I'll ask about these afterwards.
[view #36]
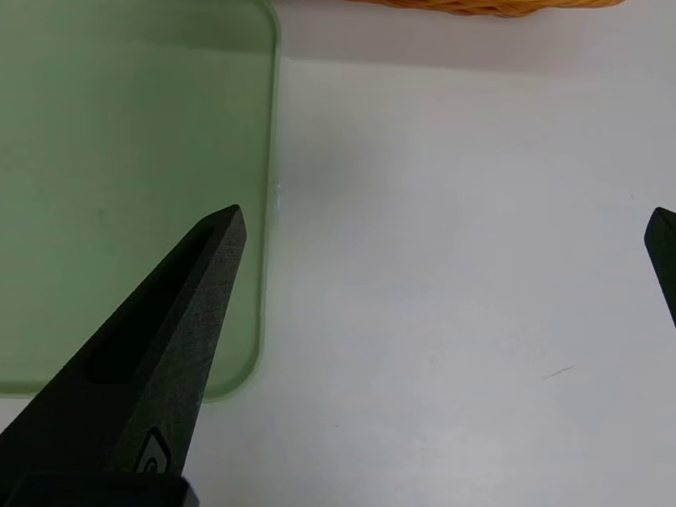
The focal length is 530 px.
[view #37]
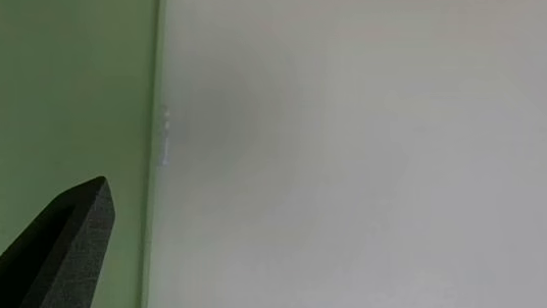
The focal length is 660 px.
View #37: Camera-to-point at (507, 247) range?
0.346 m.
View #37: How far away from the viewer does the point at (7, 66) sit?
0.347 m.
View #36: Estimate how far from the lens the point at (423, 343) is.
0.347 m.
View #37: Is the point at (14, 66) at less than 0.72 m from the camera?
Yes.
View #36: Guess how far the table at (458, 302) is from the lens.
0.348 m.
